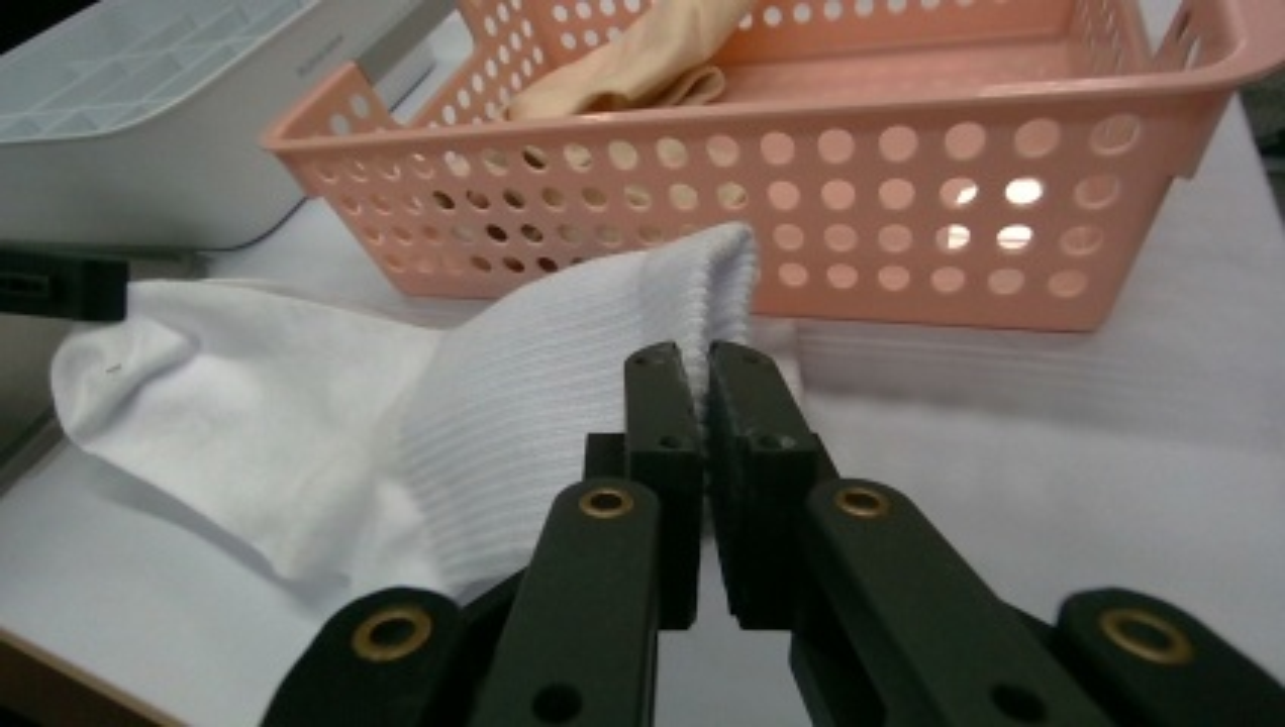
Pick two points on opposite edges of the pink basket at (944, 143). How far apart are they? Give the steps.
Physical size ≈ 27.2 cm
Opposite edges: (289, 165), (1195, 165)
Size in pixels = 1195 - 289 = 906 px
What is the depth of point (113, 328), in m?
0.241
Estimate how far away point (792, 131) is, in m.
0.168
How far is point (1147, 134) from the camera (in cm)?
14.3
